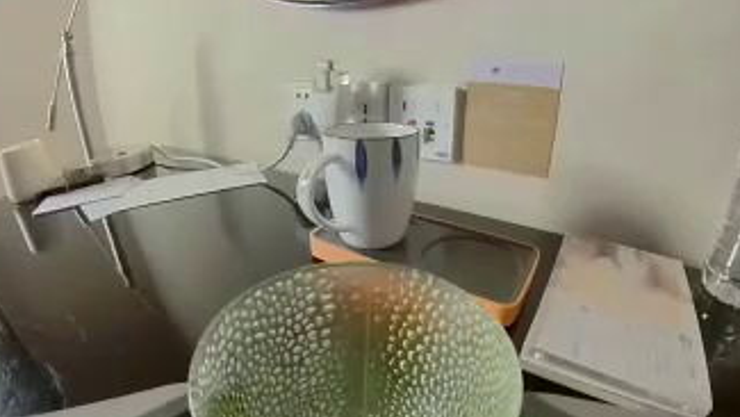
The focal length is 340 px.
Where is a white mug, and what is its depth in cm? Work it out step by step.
Position in the image: (370, 162)
Edge pixels: (297, 185), (415, 185)
Apparent span = 415 - 297 = 118 px
True span: about 9.0 cm
Distance from the camera = focal length * true span / apparent span = 340 * 9.0 / 118 = 25.9 cm
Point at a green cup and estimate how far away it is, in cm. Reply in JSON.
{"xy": [370, 411], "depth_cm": 10.1}
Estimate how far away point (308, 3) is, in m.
0.407
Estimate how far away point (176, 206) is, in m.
0.414
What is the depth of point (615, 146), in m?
0.296
